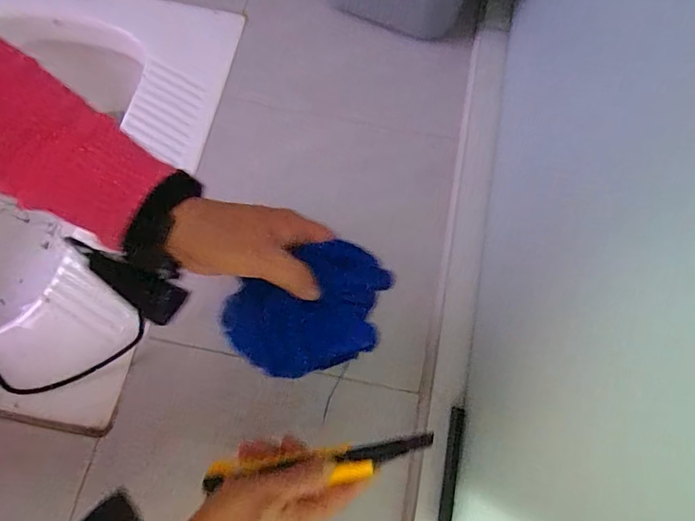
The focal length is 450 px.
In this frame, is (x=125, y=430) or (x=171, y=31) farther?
(x=171, y=31)

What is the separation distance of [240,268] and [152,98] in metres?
0.353

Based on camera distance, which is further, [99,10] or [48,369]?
[99,10]

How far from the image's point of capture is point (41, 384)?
45.0 cm

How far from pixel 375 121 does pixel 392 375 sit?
0.992ft

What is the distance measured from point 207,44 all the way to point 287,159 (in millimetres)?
190

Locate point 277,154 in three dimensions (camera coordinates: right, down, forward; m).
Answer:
(-0.082, -0.126, 0.535)

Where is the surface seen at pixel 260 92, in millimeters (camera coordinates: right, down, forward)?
(-106, -206, 555)

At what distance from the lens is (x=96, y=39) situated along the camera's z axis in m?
0.593

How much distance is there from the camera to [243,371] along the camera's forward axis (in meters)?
0.459

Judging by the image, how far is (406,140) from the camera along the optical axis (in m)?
0.541

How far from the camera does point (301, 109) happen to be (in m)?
0.553

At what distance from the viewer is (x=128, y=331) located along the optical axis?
18.30 inches

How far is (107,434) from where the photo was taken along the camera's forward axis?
1.430ft

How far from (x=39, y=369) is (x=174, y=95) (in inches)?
13.40

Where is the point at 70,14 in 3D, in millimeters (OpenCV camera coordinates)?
(-355, -316, 582)

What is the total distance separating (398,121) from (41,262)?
0.497 meters

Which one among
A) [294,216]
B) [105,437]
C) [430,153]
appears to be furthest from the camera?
[430,153]

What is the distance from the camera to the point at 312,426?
0.439 m

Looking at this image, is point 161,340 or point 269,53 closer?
point 161,340

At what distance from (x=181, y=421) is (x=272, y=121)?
0.349m

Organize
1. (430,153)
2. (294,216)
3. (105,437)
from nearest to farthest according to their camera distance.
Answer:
(294,216), (105,437), (430,153)

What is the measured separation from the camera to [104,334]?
0.465 meters
